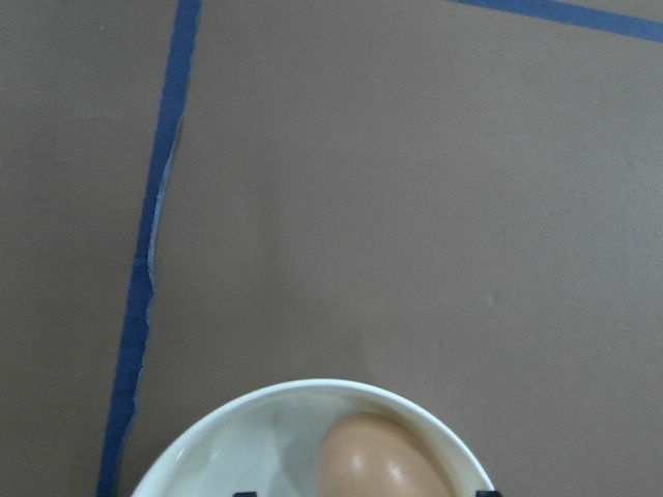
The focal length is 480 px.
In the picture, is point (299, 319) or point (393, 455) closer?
point (393, 455)

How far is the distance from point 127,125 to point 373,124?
0.100m

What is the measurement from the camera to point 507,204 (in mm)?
210

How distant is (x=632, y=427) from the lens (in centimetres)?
20.7

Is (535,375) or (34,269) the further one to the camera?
(535,375)

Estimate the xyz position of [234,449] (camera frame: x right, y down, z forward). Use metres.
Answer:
(-0.036, 0.073, 0.176)

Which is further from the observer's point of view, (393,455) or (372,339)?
(372,339)

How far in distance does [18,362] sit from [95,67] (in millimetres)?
118

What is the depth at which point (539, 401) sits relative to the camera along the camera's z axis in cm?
20.3

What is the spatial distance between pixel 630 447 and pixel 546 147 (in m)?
0.135

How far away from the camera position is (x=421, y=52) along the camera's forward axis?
21.2 centimetres

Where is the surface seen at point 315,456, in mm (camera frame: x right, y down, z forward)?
(-6, 76, 179)

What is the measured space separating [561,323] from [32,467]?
8.53 inches

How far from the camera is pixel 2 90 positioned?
18.8 cm

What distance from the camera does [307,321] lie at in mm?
194

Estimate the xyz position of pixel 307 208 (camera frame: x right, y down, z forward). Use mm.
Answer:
(-10, -18, 199)

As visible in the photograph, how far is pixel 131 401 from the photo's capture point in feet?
0.598

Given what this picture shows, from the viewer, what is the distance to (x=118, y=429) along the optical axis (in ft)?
0.593

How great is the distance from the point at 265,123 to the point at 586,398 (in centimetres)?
17.9

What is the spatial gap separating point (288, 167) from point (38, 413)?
13.3 centimetres

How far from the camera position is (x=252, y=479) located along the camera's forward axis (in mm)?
177
